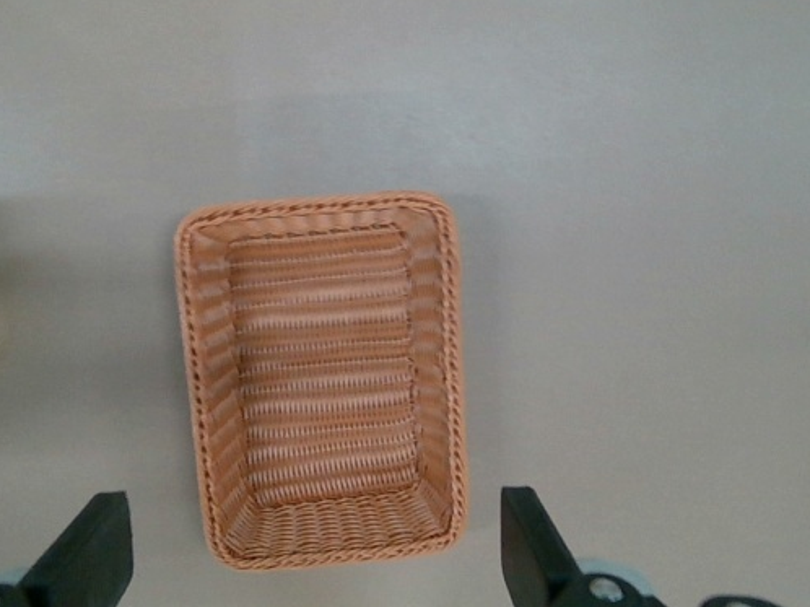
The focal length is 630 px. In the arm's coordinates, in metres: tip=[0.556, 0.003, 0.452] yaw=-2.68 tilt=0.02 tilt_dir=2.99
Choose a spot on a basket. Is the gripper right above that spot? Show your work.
Basket: at (319, 301)
Spot straight below the gripper: (336, 276)
Error right in the picture ≈ -0.016 m
Error up in the picture ≈ -0.024 m
Picture right, in the arm's axes = (cos(yaw), sin(yaw)) = (cos(-2.68), sin(-2.68)) = (-0.895, -0.445)
Picture up, in the arm's axes = (-sin(yaw), cos(yaw)) = (0.445, -0.895)
Move = error right × picture right + error up × picture up = -0.016 × (-0.895, -0.445) + (-0.024) × (0.445, -0.895) = (0.004, 0.029) m
Target = tip + move = (0.556, 0.003) + (0.004, 0.029) = (0.560, 0.032) m
Distance to move = √(0.004² + 0.029²) = 0.029 m
Lined up (within 0.02 m)? 0.029 ≥ 0.02, so no
